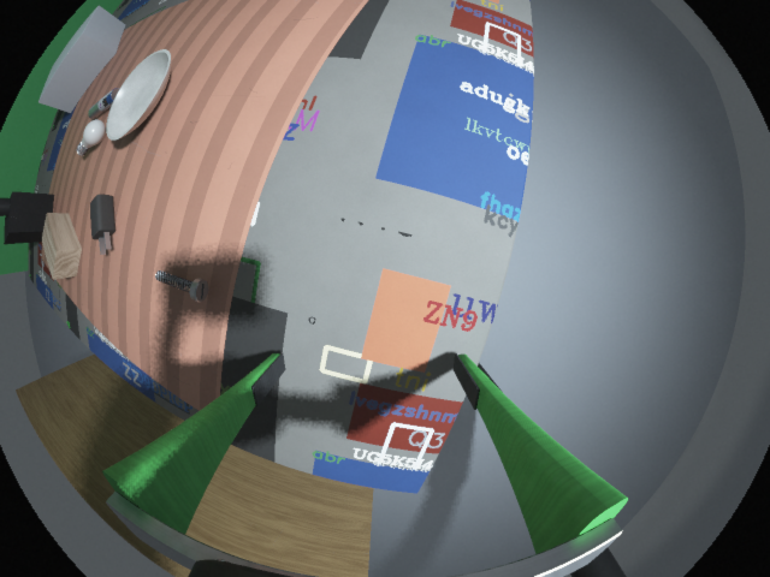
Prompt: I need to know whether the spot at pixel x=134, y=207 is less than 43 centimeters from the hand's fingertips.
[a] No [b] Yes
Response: [b]

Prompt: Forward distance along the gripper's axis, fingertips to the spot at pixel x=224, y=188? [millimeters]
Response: 11 millimeters

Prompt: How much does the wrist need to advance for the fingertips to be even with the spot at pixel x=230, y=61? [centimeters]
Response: 1.5 centimeters

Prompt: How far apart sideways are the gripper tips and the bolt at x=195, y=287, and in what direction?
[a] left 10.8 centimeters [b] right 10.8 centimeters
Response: [a]

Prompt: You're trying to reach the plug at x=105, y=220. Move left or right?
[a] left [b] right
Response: [a]

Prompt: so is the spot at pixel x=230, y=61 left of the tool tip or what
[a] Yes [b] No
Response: [a]

